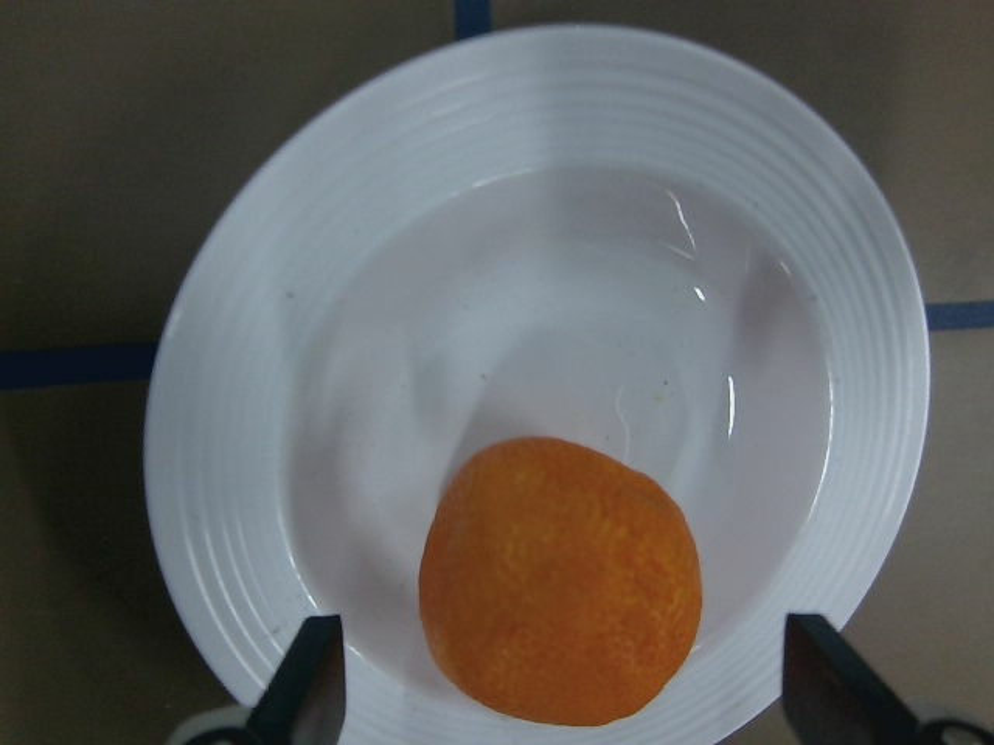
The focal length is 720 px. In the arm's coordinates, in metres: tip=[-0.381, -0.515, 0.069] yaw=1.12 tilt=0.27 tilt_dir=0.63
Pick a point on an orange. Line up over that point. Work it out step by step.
Orange: pixel (561, 589)
Where the gripper would land: (543, 608)
Offset right in the image ≈ 0.004 m
Offset up in the image ≈ 0.004 m
Image right, in the arm's axes = (cos(yaw), sin(yaw)) = (cos(1.12), sin(1.12)) = (0.436, 0.900)
Image up, in the arm's axes = (-sin(yaw), cos(yaw)) = (-0.900, 0.436)
Move = offset right × image right + offset up × image up = 0.004 × (0.436, 0.900) + 0.004 × (-0.900, 0.436) = (-0.002, 0.005) m
Target = tip + move = (-0.381, -0.515) + (-0.002, 0.005) = (-0.383, -0.510) m
Distance to move = √((-0.002)² + 0.005²) = 0.005 m
Already lined up (within 0.02 m)? 0.005 < 0.02, so yes
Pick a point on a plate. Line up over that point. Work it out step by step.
Plate: pixel (592, 236)
Where the gripper would land: (543, 608)
Offset right in the image ≈ 0.028 m
Offset up in the image ≈ 0.084 m
Image right, in the arm's axes = (cos(yaw), sin(yaw)) = (cos(1.12), sin(1.12)) = (0.436, 0.900)
Image up, in the arm's axes = (-sin(yaw), cos(yaw)) = (-0.900, 0.436)
Move = offset right × image right + offset up × image up = 0.028 × (0.436, 0.900) + 0.084 × (-0.900, 0.436) = (-0.063, 0.062) m
Target = tip + move = (-0.381, -0.515) + (-0.063, 0.062) = (-0.444, -0.453) m
Distance to move = √((-0.063)² + 0.062²) = 0.088 m
Already lined up (within 0.02 m)? 0.088 ≥ 0.02, so no
